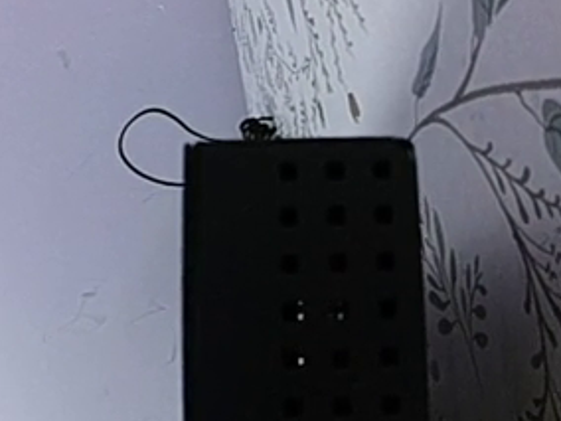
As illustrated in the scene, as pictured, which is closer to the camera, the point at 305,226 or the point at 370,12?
the point at 305,226

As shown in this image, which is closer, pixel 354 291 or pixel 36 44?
pixel 354 291

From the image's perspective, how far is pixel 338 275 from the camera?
72 mm

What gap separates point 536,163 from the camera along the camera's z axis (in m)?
0.094

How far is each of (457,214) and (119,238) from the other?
0.589m

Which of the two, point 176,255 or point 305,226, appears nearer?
point 305,226

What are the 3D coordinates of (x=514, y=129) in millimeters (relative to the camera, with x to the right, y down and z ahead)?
(36, -12, 99)

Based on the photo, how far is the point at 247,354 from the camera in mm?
71

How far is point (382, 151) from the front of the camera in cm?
7.5

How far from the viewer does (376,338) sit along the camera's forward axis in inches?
2.80

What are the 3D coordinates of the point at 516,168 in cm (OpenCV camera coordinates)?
(3.7, -0.7, 10.2)

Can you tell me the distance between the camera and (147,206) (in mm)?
684

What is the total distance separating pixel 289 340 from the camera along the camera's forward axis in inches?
2.79

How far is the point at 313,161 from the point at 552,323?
51 millimetres

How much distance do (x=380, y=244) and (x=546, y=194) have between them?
0.114 feet

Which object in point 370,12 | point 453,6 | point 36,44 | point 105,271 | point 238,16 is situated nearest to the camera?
point 453,6

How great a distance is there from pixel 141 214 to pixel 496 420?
1.927 ft

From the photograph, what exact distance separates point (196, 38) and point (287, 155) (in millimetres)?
621

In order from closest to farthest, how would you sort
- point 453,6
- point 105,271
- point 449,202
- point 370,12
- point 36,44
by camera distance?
point 453,6
point 449,202
point 370,12
point 36,44
point 105,271

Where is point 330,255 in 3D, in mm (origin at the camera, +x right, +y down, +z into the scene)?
(5, 5, 73)

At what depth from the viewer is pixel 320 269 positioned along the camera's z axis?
72 millimetres

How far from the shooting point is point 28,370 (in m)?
0.692

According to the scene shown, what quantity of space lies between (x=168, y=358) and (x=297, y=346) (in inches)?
26.27
